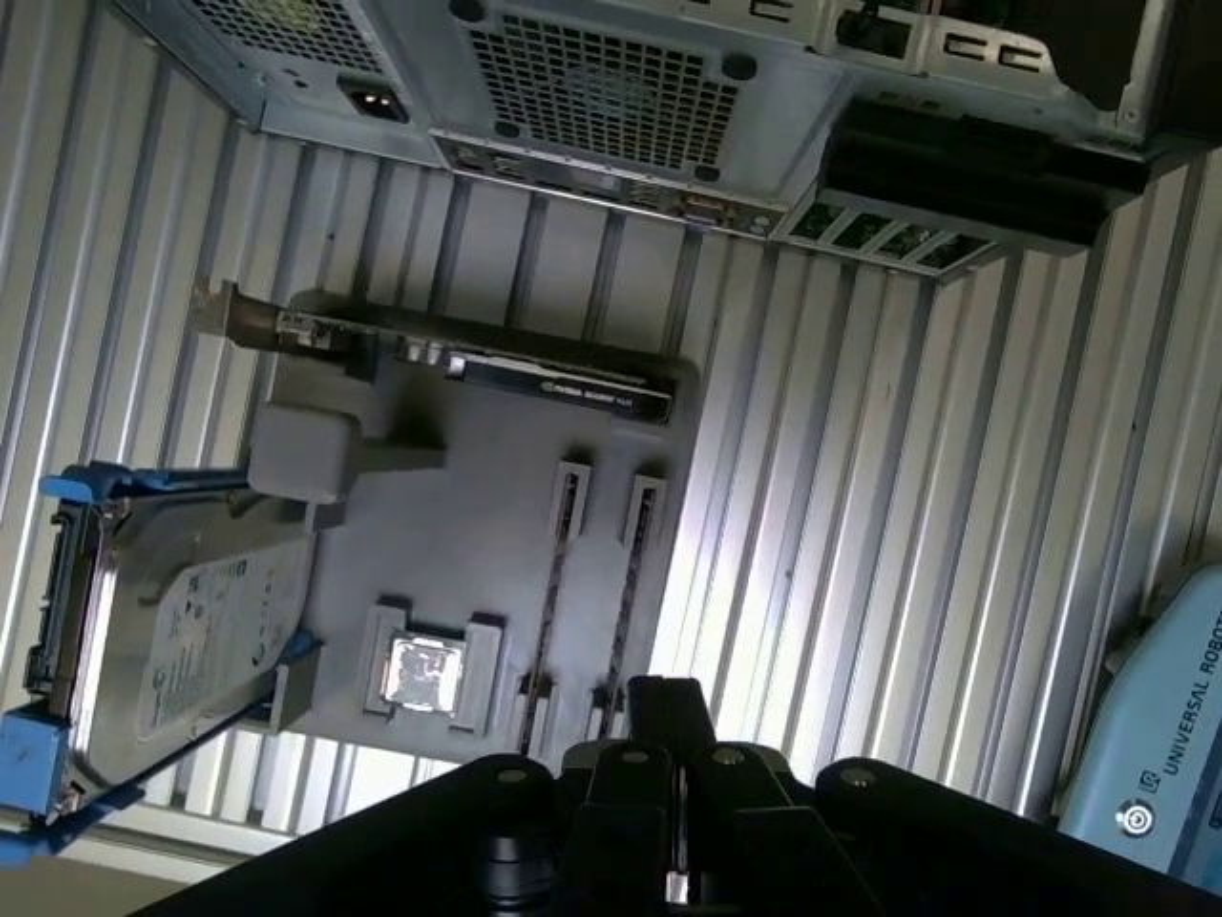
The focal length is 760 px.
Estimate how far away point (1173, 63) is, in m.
0.203
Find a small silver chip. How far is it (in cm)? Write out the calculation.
Pixel: (422, 679)
Edges: (385, 666), (461, 679)
Size in pixels = √((461 - 385)² + (679 - 666)²) = 77 px
True size ≈ 3.7 cm
Depth = focal length × true size / size in pixels = 760 × 3.7 / 77 = 36.5 cm
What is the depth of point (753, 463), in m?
0.373
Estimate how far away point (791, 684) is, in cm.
37.8
